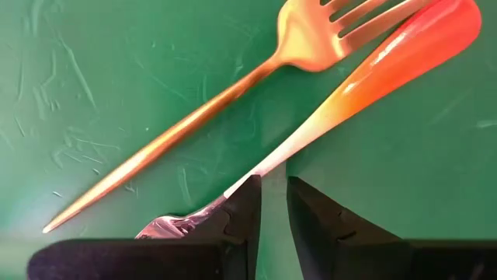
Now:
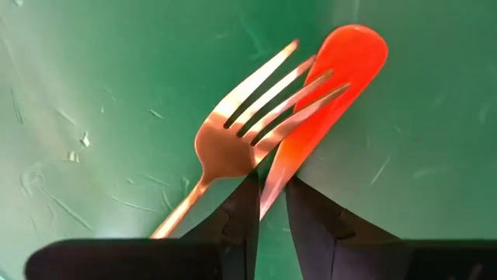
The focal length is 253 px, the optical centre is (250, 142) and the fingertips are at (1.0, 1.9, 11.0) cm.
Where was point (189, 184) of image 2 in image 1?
[243, 69]
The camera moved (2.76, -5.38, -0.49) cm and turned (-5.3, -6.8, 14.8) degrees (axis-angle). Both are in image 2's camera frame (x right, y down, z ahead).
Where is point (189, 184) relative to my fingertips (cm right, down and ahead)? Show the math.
In image 1: (243, 69)
Lens distortion: small
Without the rotation = (243, 69) rotated by (5.3, 6.8, -14.8) degrees = (251, 44)
Parallax in y = 44 - 184 = -140 px
Pixels from centre = 44 - 142 = -98 px
Depth = (focal length * move down - pixels from centre * move ahead) / parallax = (253 * (-5.38) - (-98) * (-0.49)) / (-140) = (-1361.14 - 48.02) / (-140) = -1409.16 / (-140) = 10.1 cm
Right of the camera = (x - centre x) * depth / focal length = (189 - 250) * 10.1 / 253 = -2.4 cm
Down from the camera = (y - centre y) * depth / focal length = (184 - 142) * 10.1 / 253 = 1.7 cm
Offset = (right, down, depth) - fingertips = (-2.4, 1.7, 10.1) - (1.0, 1.9, 11.0) = (-3.4, -0.2, -0.9) cm
Between the fingers? maybe
